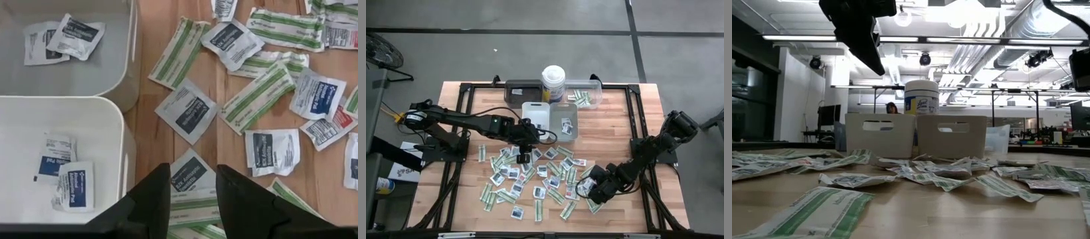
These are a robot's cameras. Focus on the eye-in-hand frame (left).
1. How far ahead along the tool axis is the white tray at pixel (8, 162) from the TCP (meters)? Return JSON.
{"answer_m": 0.137}
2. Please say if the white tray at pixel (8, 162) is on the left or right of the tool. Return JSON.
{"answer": "left"}
